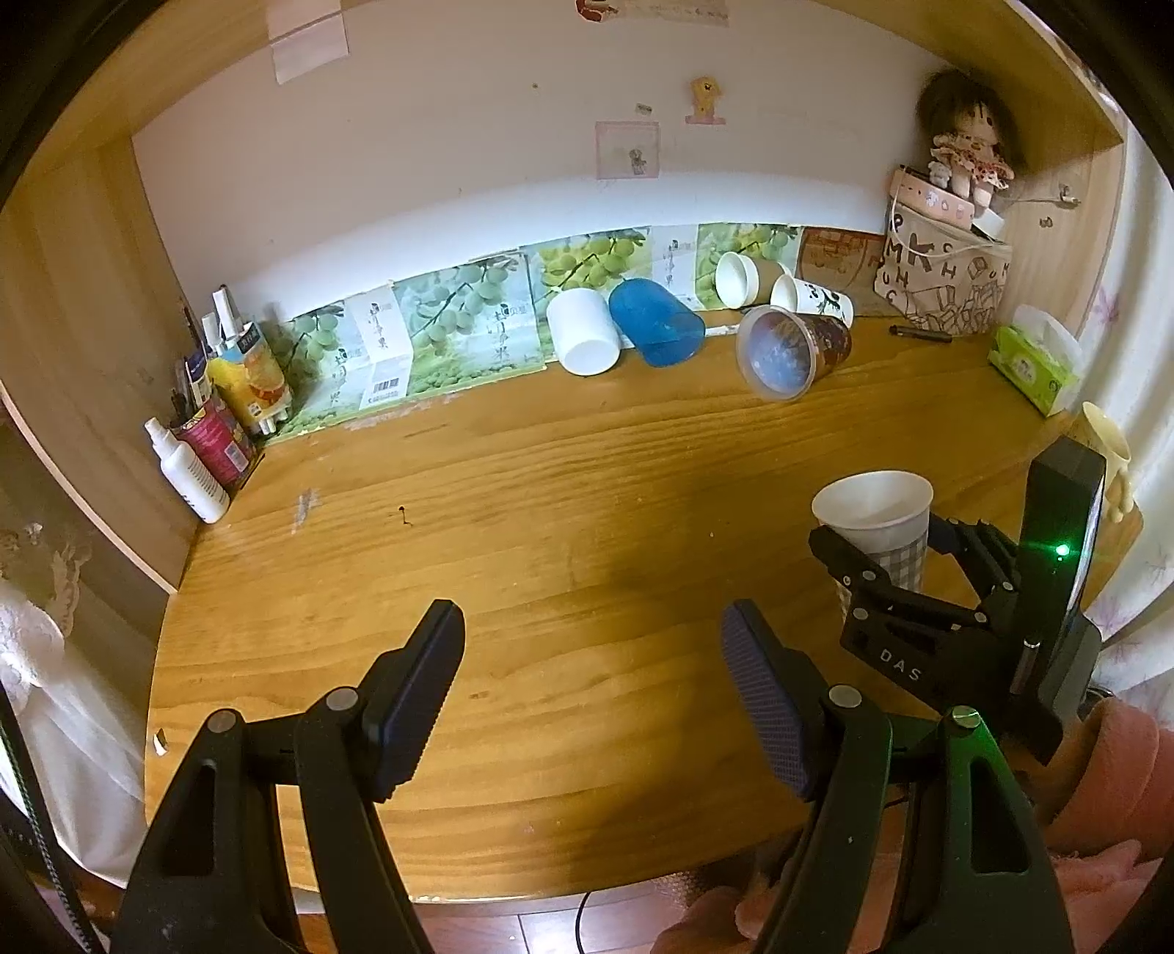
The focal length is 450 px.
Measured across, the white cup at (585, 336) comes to 2.4 inches.
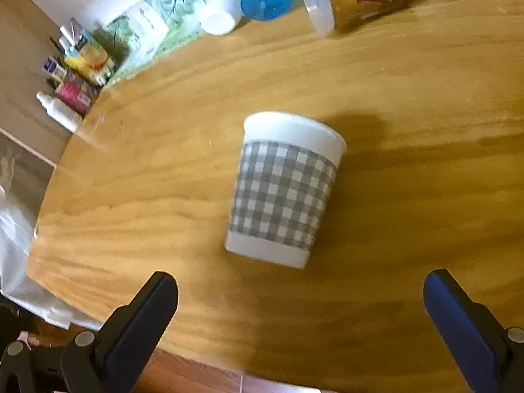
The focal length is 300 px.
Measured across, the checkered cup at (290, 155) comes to 2.2 inches.
